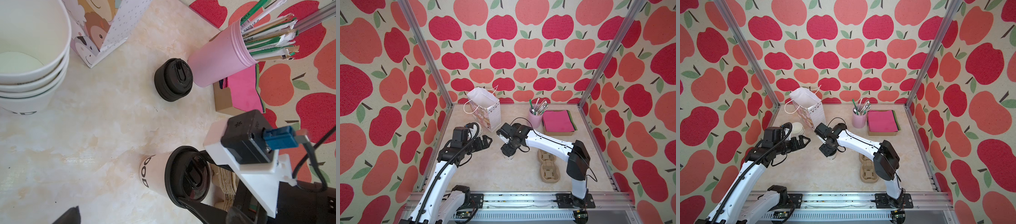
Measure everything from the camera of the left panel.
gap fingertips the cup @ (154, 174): 159 mm
